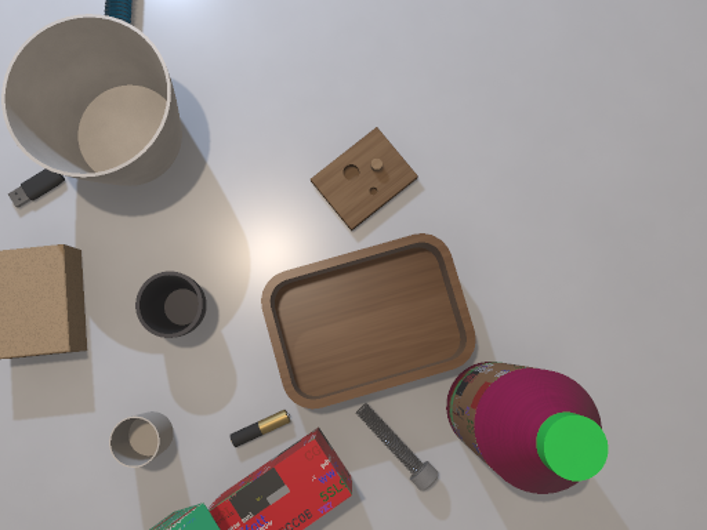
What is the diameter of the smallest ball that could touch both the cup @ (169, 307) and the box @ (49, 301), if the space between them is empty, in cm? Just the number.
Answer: 5
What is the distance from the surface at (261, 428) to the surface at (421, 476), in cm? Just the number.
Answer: 12
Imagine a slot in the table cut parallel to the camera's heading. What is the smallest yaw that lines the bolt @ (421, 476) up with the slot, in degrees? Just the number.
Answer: 46
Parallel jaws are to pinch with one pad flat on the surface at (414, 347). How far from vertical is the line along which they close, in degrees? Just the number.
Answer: 0
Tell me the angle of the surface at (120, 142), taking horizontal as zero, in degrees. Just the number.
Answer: 0
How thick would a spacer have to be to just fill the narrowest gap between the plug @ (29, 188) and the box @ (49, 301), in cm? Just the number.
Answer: 4
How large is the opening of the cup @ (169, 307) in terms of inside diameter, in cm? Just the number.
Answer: 4
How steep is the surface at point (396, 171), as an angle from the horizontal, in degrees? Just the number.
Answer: 0
